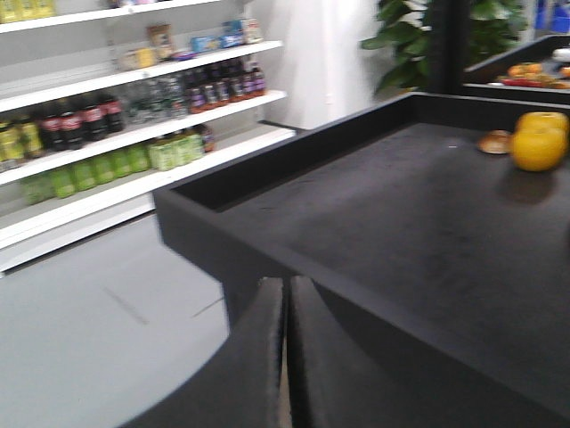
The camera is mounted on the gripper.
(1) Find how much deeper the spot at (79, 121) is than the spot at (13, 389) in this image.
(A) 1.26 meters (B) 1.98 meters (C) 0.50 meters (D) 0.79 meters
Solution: (D)
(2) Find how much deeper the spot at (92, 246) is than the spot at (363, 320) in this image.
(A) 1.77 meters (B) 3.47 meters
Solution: (A)
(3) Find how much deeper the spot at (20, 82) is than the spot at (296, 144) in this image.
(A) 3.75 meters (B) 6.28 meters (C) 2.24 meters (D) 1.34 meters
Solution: (D)
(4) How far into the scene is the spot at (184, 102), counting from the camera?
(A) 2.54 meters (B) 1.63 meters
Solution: (A)
